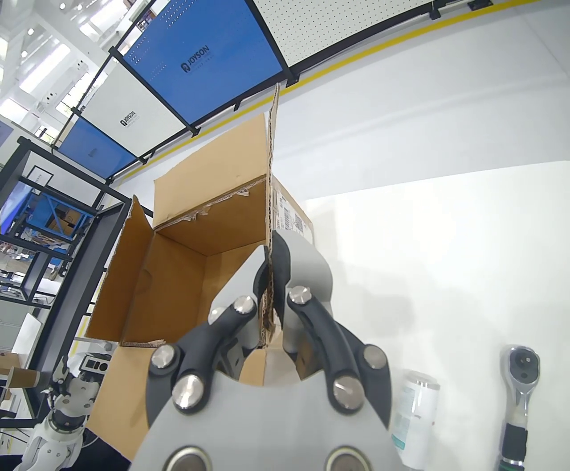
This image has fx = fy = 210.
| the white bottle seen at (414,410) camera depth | 8.8 inches |
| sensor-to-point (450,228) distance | 11.7 inches |
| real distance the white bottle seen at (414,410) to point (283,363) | 7.5 inches |
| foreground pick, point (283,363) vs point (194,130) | Point (283,363) |
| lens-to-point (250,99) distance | 89.3 inches |
